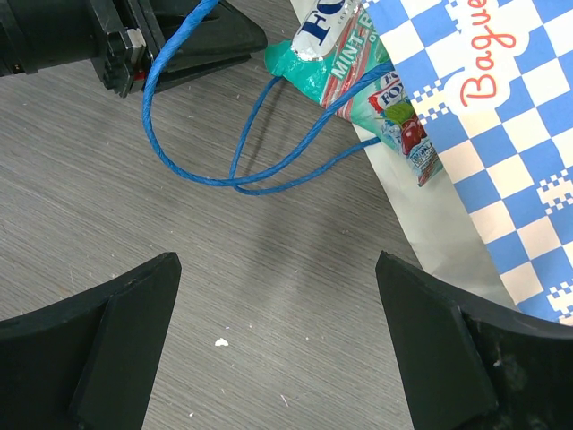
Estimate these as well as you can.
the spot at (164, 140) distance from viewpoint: 29 centimeters
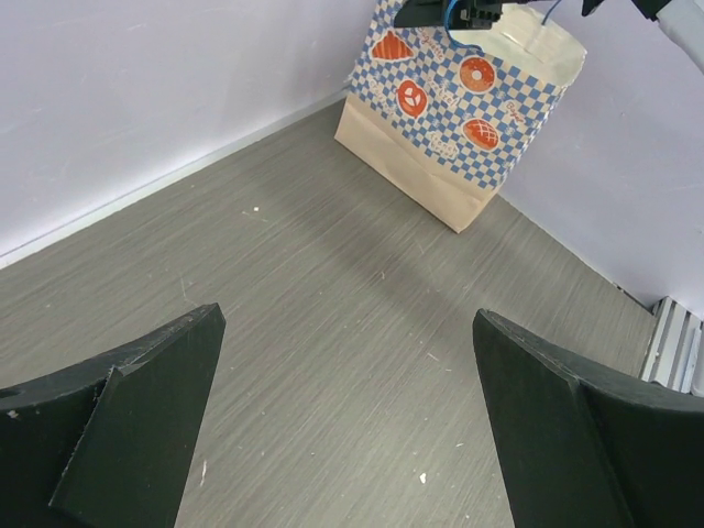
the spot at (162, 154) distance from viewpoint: 61 centimeters
